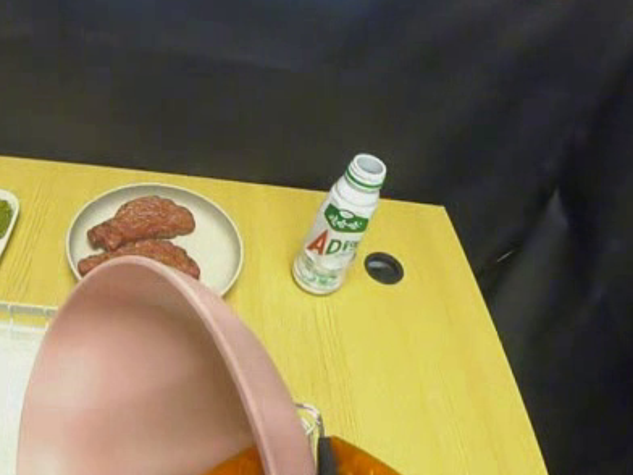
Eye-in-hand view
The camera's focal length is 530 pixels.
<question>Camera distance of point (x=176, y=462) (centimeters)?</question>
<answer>Approximately 19 centimeters</answer>
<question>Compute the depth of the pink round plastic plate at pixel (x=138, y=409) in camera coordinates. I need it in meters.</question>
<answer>Approximately 0.20 meters</answer>
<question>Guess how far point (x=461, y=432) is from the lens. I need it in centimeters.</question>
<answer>Approximately 51 centimeters</answer>
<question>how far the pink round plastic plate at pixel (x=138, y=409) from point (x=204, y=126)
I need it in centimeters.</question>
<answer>Approximately 56 centimeters</answer>
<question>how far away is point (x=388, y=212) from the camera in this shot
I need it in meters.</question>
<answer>Approximately 0.79 meters</answer>
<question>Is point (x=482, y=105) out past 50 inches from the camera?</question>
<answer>Nope</answer>
